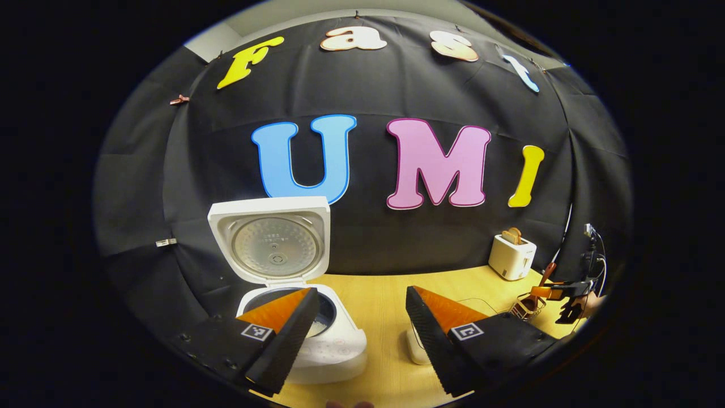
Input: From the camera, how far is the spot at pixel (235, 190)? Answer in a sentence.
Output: The spot at pixel (235, 190) sits about 53 cm away.
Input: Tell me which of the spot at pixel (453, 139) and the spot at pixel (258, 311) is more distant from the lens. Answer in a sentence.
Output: The spot at pixel (453, 139) is farther.
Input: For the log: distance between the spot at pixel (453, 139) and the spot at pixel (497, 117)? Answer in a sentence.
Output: It's about 23 cm.
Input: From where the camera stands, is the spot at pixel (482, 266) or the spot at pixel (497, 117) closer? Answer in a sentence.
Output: It's the spot at pixel (497, 117).
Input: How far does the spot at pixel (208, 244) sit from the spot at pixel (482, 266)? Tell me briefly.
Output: roughly 123 cm
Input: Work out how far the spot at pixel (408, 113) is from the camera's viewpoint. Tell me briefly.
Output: Looks like 45 cm.
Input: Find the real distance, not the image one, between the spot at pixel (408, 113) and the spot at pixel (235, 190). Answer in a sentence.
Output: I get 64 cm.
